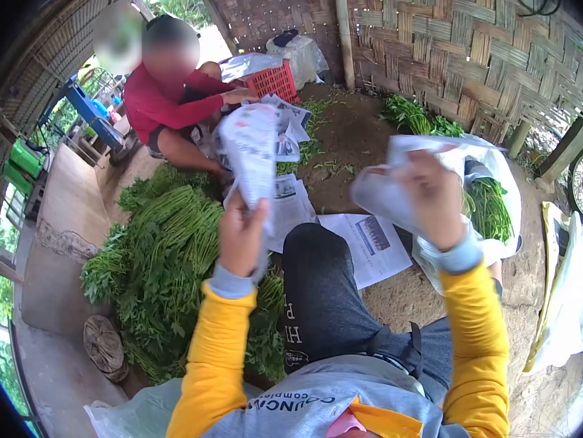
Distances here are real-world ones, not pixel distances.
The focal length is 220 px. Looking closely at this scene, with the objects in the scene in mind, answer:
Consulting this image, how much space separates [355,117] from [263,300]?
112.0cm

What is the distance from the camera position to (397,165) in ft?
0.758

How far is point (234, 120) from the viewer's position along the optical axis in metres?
0.358

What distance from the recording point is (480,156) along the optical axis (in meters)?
0.565

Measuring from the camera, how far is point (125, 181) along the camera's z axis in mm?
1464

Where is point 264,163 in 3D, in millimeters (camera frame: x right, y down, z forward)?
(-43, -87, 342)

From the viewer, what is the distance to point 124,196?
875 mm

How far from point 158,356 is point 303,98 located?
5.607 ft

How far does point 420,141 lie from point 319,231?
11.57 inches

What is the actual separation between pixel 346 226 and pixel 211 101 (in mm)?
768

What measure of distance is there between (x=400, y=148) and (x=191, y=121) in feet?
2.779

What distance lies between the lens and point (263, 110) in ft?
1.328

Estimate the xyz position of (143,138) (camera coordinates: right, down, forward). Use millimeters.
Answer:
(-804, -430, 952)

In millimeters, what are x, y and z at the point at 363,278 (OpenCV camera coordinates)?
(267, 225, 790)

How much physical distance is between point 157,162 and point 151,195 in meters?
0.789

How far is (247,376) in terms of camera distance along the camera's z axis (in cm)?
65.0

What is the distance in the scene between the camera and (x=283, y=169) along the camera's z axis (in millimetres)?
1117

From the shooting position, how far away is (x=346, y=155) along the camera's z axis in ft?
3.547
